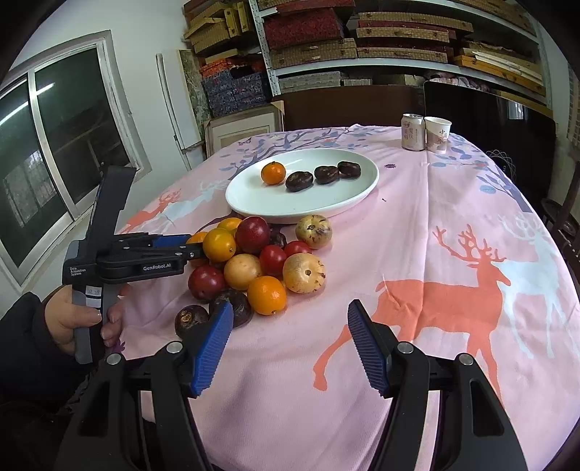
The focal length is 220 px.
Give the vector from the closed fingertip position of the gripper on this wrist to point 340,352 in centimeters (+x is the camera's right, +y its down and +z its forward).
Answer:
(3.7, 4.6, 2.9)

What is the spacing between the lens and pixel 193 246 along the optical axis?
228 millimetres

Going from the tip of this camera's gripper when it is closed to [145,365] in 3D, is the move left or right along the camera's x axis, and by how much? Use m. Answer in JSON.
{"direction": "left", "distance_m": 0.058}

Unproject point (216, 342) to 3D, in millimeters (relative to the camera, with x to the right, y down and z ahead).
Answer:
(-34, 43, 91)

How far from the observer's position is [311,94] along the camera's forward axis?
111.6 cm

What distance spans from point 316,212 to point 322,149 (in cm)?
24.0

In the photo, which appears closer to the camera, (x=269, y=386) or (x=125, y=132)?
(x=269, y=386)

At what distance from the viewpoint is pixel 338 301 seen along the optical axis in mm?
200

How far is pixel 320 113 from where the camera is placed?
116.6 centimetres

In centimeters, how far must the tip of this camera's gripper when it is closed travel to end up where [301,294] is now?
8.7

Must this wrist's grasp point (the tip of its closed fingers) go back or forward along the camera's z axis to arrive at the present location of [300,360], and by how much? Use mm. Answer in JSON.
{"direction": "forward", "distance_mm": 30}

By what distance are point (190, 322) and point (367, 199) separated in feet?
0.947

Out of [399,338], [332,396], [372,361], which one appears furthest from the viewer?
[399,338]

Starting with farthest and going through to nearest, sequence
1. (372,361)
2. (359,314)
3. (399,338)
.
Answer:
(399,338), (359,314), (372,361)

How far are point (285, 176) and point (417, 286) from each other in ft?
0.969

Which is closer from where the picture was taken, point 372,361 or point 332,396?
point 372,361

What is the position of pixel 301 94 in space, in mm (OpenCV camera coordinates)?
(60, -937, 1138)

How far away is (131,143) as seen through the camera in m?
1.072

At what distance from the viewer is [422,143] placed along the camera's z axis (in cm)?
44.4

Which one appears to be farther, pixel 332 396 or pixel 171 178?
pixel 171 178

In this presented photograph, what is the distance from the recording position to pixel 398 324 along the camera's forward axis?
0.165m

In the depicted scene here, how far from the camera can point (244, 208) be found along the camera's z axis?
347mm

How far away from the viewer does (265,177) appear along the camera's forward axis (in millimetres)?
389

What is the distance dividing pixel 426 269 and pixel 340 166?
9.14 inches

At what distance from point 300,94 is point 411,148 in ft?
3.277

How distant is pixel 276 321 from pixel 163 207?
417 mm

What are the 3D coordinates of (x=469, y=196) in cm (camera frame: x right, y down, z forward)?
(28.6, -8.2, 26.8)
